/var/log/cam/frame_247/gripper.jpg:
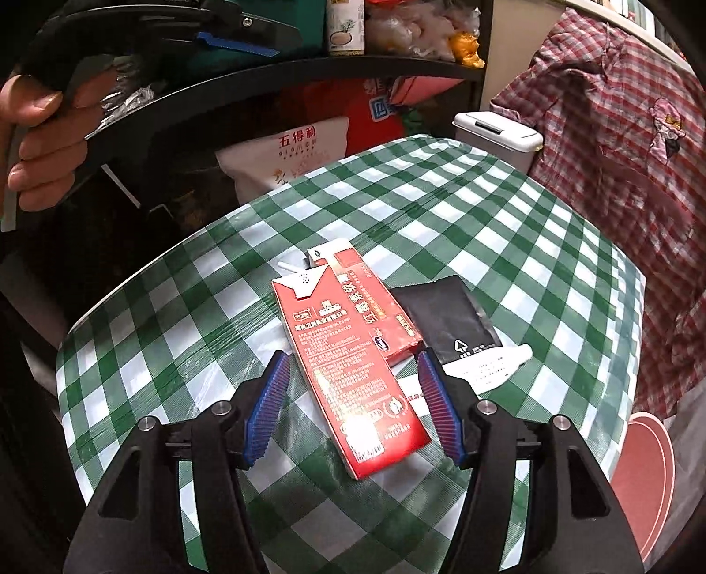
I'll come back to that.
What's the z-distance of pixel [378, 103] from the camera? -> 0.488 meters
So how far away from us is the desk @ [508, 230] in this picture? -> 0.273 meters
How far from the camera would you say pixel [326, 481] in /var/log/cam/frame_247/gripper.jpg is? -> 0.129 meters
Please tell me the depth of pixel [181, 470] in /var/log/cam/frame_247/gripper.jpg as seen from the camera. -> 0.122 meters
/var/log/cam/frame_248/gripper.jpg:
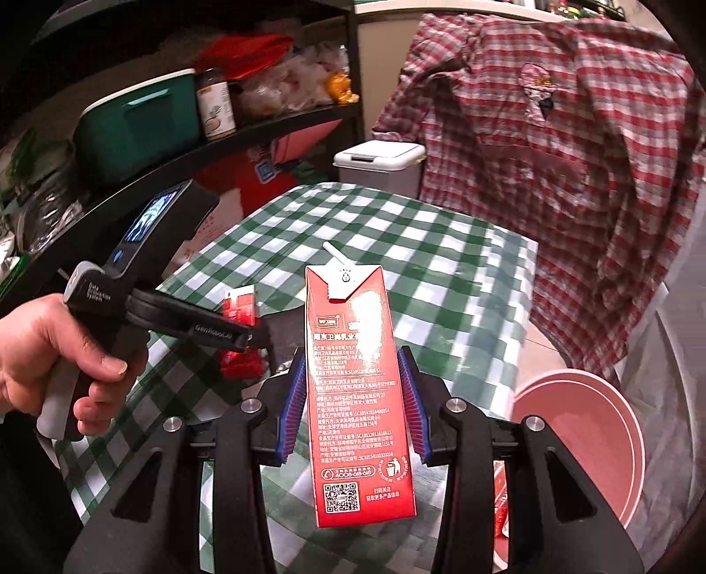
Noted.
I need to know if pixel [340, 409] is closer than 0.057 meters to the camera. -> No
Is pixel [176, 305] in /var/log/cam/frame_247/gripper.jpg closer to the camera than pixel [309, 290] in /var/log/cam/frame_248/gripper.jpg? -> No
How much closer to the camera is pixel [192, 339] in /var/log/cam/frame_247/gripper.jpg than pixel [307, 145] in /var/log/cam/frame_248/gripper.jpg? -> 0.496 meters
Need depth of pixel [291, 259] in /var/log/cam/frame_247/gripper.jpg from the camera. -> 0.238 meters
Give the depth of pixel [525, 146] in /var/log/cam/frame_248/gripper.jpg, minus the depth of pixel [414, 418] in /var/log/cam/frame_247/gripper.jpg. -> 0.358 meters
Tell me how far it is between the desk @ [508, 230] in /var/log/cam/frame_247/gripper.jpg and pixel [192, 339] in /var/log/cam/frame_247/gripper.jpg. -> 0.337 meters
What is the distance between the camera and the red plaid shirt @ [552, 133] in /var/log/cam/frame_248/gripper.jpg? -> 0.392 meters
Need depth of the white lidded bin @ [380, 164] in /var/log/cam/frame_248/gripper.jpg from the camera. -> 0.591 meters
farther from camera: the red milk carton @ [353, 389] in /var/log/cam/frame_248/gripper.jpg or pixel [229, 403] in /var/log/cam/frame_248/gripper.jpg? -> Pixel [229, 403] in /var/log/cam/frame_248/gripper.jpg
